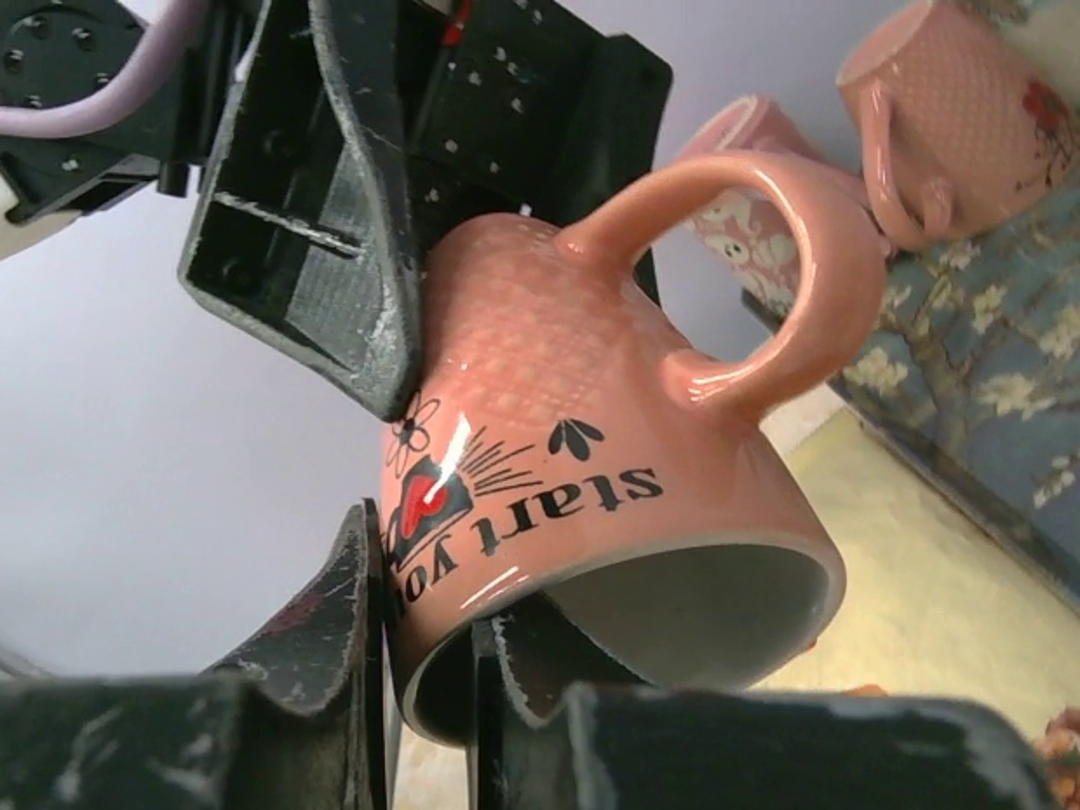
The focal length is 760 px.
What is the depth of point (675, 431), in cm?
10.9
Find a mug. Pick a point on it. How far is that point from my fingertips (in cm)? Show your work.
Where the fingertips would meet: pixel (440, 527), depth ≈ 14.9 cm
Mug: pixel (974, 138), depth ≈ 36.0 cm
Forward = object depth - fingertip depth = 36.0 - 14.9 = 21.1 cm
Right of the fingertips ≈ 25.3 cm
Down from the fingertips ≈ -15.8 cm
Straight-line distance = √(forward² + right² + down²) = √(21.1² + 25.3² + (-15.8)²) = 36.5 cm
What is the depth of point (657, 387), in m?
0.11
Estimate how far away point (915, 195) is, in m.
0.38
